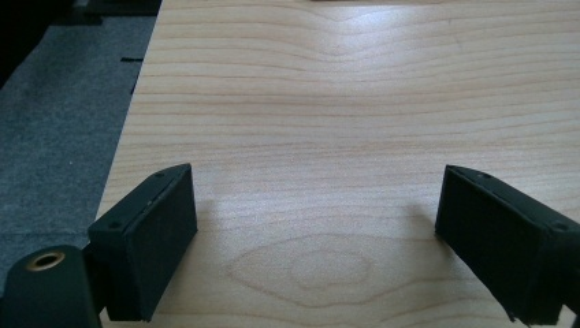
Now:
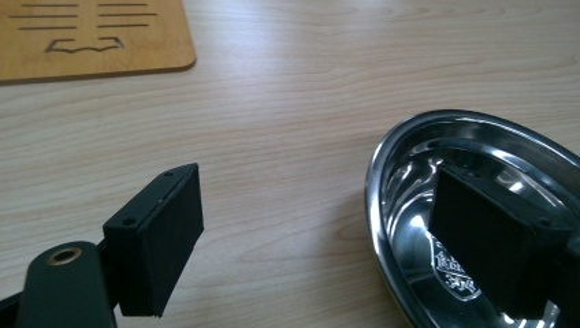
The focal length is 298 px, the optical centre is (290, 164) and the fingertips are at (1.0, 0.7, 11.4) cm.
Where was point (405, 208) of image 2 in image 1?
out of view
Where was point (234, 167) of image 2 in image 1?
out of view
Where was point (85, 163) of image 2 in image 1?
[467, 95]
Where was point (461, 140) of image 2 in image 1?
out of view
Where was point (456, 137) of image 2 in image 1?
out of view
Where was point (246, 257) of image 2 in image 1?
out of view
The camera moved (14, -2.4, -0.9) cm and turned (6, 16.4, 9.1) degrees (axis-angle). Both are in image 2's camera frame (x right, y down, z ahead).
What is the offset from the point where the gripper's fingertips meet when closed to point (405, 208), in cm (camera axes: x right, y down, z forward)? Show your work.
In image 1: out of view, so can't triangulate
Depth ≈ 15.9 cm
Right of the camera = (x - centre x) * depth / focal length = (405 - 290) * 15.9 / 298 = 6.1 cm
Down from the camera = (y - centre y) * depth / focal length = (208 - 164) * 15.9 / 298 = 2.3 cm
Offset = (right, down, depth) - fingertips = (6.1, 2.3, 15.9) - (1.0, 0.7, 11.4) = (5.1, 1.6, 4.5) cm
Would the fingertips close on that exact spot? no
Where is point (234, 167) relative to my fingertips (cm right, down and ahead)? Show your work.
In image 1: out of view, so can't triangulate
Depth ≈ 16.9 cm
Right of the camera = (x - centre x) * depth / focal length = (234 - 290) * 16.9 / 298 = -3.2 cm
Down from the camera = (y - centre y) * depth / focal length = (167 - 164) * 16.9 / 298 = 0.2 cm
Offset = (right, down, depth) - fingertips = (-3.2, 0.2, 16.9) - (1.0, 0.7, 11.4) = (-4.2, -0.5, 5.5) cm
Would the fingertips close on that exact spot? no
